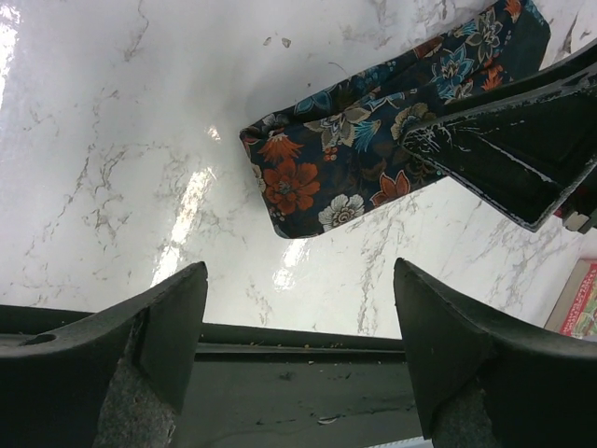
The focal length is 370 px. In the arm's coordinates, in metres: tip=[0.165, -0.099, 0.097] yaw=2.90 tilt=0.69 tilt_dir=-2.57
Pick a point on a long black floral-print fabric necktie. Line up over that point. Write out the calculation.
Long black floral-print fabric necktie: at (330, 162)
Going straight down, the gripper lands at: (226, 204)
Error right in the picture ≈ 0.038 m
Error up in the picture ≈ 0.033 m
Picture right, in the arm's axes = (cos(yaw), sin(yaw)) = (cos(2.90), sin(2.90)) = (-0.971, 0.239)
Picture up, in the arm's axes = (-sin(yaw), cos(yaw)) = (-0.239, -0.971)
Move = error right × picture right + error up × picture up = 0.038 × (-0.971, 0.239) + 0.033 × (-0.239, -0.971) = (-0.045, -0.023) m
Target = tip + move = (0.165, -0.099) + (-0.045, -0.023) = (0.120, -0.122) m
Distance to move = √((-0.045)² + (-0.023)²) = 0.051 m
Already lined up (within 0.02 m)? 0.051 ≥ 0.02, so no
